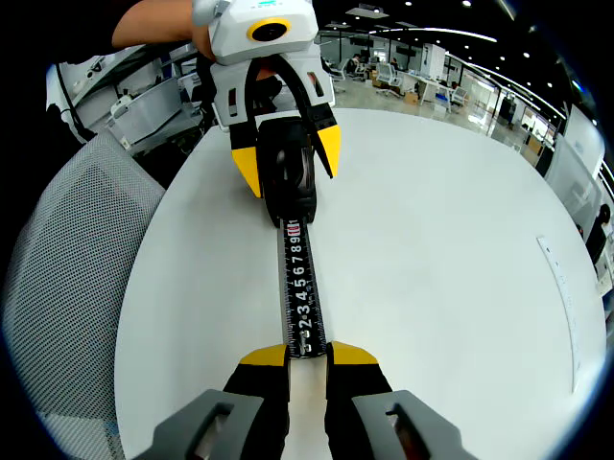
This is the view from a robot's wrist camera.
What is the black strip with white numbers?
It is the blade of a tape measure.
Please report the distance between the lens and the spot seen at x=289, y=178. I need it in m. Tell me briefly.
Roughly 0.161m.
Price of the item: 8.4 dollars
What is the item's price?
The item's price is 8.4 dollars.
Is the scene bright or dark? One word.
Bright
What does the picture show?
Two grippers with yellow-tipped fingers hold a black tape measure stretched out over a white table in an office.
